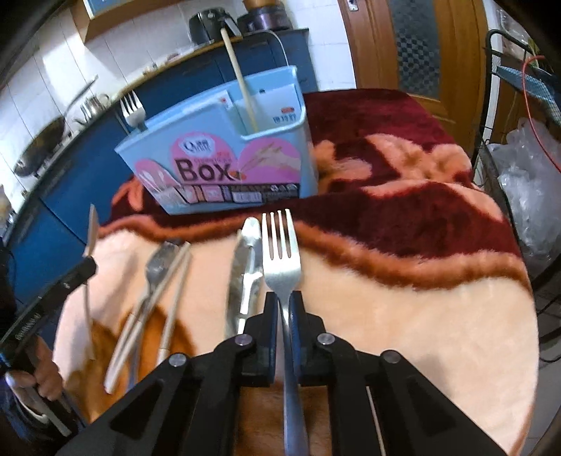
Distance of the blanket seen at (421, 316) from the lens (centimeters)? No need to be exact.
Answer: 10 cm
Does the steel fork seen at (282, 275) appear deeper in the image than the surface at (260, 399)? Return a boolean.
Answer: true
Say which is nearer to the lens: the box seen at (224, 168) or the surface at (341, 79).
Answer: the box seen at (224, 168)
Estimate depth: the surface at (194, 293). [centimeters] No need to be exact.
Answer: 16 cm
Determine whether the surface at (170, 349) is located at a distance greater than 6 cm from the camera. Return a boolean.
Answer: true
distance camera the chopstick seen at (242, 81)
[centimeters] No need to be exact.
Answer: 15 cm
